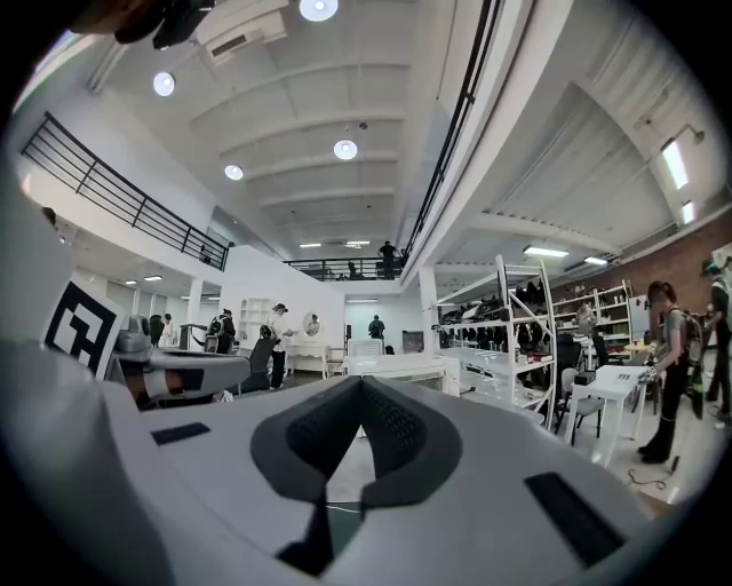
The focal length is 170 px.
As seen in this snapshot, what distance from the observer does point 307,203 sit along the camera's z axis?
594.5 centimetres

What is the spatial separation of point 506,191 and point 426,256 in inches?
65.09

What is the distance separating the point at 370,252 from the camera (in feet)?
27.110

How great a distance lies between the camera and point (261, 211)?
5970 mm

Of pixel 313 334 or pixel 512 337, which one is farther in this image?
pixel 313 334

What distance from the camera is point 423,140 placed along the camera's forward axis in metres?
2.765

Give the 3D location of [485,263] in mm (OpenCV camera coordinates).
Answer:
(2978, -679, 3720)

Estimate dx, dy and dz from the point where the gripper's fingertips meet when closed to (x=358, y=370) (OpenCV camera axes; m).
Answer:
(-0.013, 0.211, 0.441)

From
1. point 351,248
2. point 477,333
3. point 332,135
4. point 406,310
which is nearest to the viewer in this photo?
point 477,333

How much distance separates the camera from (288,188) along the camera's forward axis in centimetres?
526.1

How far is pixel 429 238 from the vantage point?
2.730 meters

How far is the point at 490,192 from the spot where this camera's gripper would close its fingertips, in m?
2.016

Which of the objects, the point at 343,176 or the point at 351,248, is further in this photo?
the point at 351,248

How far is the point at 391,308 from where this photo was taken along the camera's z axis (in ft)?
20.343

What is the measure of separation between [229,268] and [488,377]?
6.823m

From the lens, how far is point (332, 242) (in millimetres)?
8188

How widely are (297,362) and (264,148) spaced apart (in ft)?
19.470

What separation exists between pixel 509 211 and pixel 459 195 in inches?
39.10

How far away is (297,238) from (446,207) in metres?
7.481

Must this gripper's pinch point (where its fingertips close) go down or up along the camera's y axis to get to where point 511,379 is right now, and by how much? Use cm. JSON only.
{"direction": "down", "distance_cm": 66.6}

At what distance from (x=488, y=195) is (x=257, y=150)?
5781 millimetres

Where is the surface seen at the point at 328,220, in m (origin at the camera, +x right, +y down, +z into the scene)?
(-1.492, -2.978, 6.857)

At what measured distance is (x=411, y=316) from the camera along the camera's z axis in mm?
6119

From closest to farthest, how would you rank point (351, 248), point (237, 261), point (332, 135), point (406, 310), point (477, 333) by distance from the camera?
point (477, 333)
point (332, 135)
point (237, 261)
point (406, 310)
point (351, 248)

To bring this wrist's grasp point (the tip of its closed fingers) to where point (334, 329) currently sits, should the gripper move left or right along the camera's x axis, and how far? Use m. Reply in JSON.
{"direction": "left", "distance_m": 0.712}

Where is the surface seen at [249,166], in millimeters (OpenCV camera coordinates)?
(-3584, -3911, 4115)

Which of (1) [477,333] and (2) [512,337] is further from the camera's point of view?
(1) [477,333]
